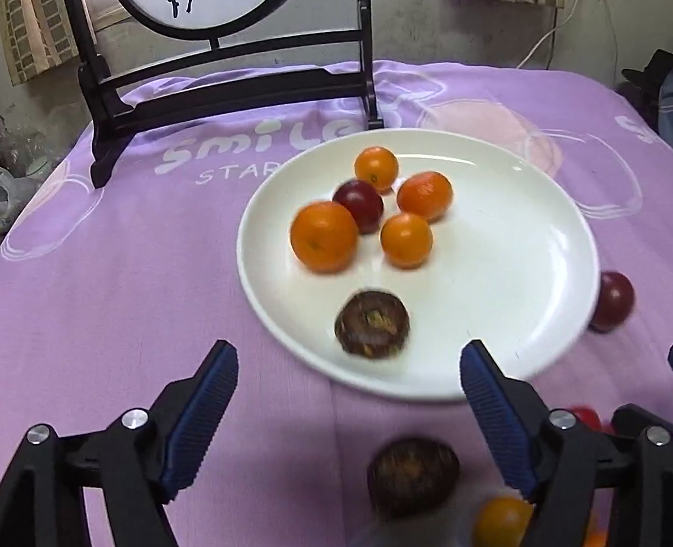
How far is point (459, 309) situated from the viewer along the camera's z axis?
226 millimetres

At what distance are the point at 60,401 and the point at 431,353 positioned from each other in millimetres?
261

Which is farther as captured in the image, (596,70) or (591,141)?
(596,70)

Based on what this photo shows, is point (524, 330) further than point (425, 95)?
No

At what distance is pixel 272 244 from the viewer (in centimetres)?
26.0

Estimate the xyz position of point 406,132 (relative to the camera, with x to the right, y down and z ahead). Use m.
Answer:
(0.065, -0.132, 0.320)

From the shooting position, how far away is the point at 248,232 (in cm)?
24.9

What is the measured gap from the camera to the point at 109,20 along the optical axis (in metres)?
0.717

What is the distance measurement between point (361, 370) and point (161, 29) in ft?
1.408

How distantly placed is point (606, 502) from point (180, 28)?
22.37 inches

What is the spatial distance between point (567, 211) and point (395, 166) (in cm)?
14.7

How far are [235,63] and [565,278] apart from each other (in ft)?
3.365

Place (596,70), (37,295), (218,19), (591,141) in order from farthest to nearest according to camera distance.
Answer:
(596,70) > (591,141) > (218,19) > (37,295)

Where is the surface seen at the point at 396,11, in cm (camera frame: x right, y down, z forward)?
(16.0, -71.8, 80.3)

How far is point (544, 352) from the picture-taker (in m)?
0.172

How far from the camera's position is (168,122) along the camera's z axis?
0.401 metres

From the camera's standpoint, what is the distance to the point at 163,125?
15.88 inches

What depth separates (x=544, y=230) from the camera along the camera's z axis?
0.254 metres

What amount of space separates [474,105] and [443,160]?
14.3 centimetres

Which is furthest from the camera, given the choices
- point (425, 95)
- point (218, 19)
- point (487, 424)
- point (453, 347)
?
point (425, 95)

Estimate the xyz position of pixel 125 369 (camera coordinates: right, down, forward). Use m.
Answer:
(-0.146, 0.068, 0.216)

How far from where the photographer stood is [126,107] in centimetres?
41.1

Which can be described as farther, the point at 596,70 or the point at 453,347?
the point at 596,70
